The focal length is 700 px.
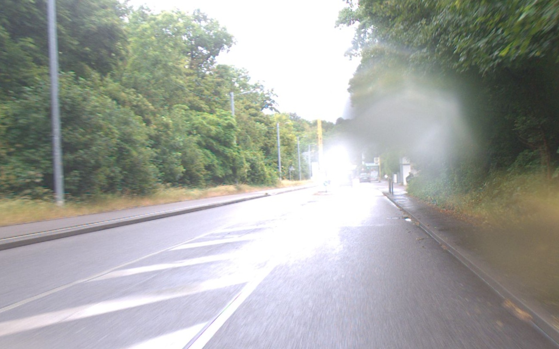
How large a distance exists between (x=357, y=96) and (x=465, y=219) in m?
32.2

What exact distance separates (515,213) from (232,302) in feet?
34.6

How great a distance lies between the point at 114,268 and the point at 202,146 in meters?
44.4

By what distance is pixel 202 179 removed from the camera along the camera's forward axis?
50222 millimetres

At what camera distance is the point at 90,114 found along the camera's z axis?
27.8 m

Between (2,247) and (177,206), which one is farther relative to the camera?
(177,206)

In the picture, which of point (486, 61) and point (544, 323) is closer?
point (544, 323)

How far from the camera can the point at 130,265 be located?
12.1m

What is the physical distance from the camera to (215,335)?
22.2 feet

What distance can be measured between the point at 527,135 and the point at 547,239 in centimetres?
612

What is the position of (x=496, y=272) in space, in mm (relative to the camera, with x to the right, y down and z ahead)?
(3194, 1373, 10065)

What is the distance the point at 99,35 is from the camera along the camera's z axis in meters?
36.0

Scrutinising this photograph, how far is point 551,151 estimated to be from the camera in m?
19.7

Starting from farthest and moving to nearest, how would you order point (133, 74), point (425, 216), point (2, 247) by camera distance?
1. point (133, 74)
2. point (425, 216)
3. point (2, 247)

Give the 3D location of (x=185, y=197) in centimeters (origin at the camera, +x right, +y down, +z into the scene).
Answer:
(-555, 131, 4175)

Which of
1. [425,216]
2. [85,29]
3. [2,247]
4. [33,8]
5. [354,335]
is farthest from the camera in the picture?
[85,29]

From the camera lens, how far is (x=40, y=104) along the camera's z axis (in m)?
28.0

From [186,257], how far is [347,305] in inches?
215

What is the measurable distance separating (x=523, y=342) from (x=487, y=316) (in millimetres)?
1143

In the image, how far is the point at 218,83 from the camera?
3115 inches

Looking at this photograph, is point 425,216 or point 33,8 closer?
point 425,216

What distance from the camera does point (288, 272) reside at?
1107cm

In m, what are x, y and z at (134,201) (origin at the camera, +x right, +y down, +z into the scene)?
(-6.76, 1.21, 33.04)
